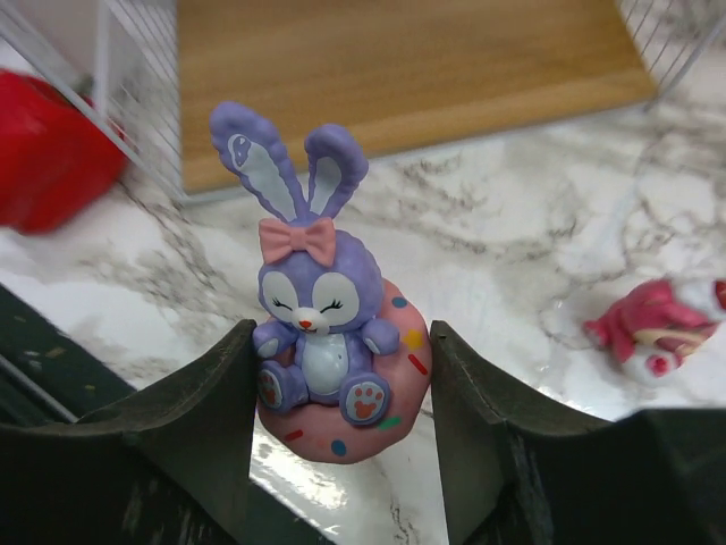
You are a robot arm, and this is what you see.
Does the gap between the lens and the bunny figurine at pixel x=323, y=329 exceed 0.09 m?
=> Yes.
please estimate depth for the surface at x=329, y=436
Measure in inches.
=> Around 5.0 in.
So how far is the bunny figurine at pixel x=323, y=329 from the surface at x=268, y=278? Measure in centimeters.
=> Straight line: 2.1 cm.
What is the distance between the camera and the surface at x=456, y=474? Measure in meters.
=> 0.102 m.
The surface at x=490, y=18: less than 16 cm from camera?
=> No.
